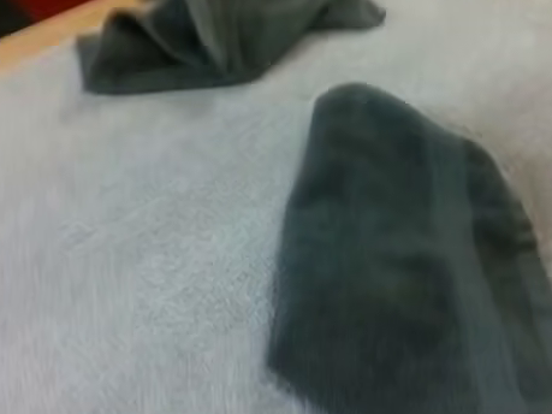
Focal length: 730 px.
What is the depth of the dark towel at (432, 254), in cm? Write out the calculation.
Actual size: about 16.7 cm
Edge pixels: (277, 270), (536, 244)
Size in the image = sqrt((536 - 277)^2 + (270 - 244)^2) = 260 px
Depth = focal length * actual size / size in the image = 730 * 16.7 / 260 = 46.9 cm
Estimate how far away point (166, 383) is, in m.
0.404
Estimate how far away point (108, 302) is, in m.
0.433
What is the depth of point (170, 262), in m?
0.453
